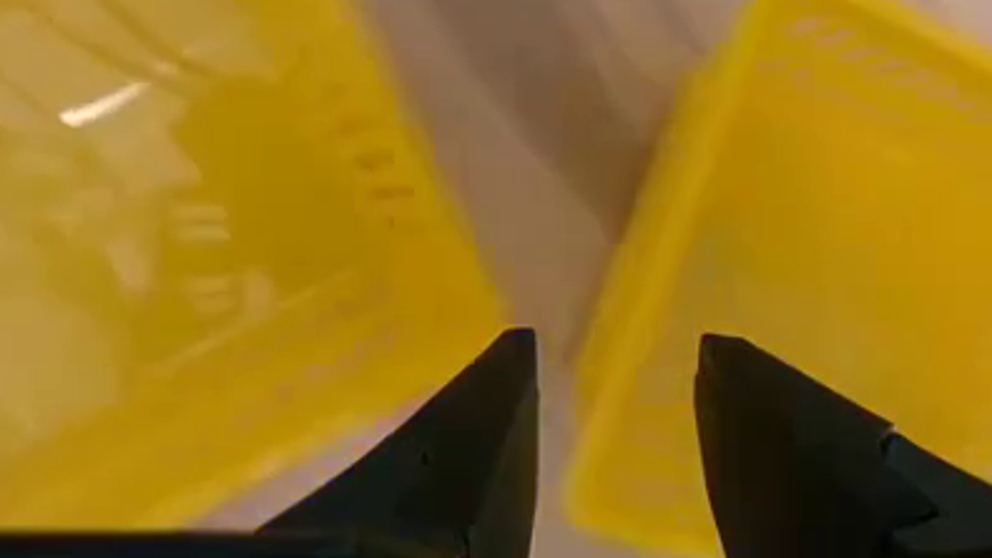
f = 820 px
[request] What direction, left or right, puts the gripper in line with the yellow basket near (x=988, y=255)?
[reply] It's right for the yellow basket near (x=988, y=255).
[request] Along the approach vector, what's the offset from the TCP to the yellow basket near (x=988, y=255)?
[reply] I'd say 11.6 centimeters.
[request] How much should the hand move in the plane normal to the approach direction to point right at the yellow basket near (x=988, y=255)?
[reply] Move 11.3 centimeters to the right and 3.5 centimeters down.
